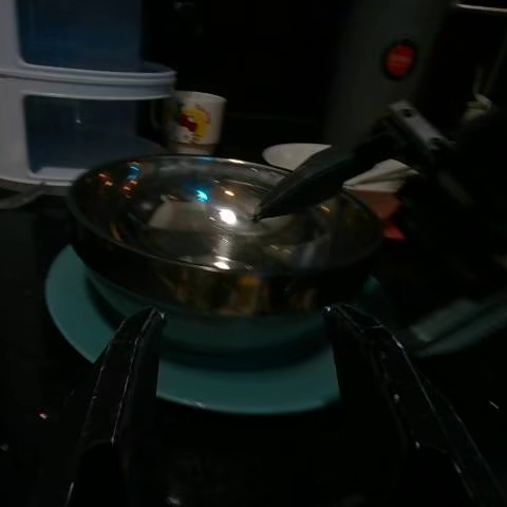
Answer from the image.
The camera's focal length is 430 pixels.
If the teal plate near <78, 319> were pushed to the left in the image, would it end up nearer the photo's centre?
no

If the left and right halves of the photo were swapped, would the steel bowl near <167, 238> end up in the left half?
no

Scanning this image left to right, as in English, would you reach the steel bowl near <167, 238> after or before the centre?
before

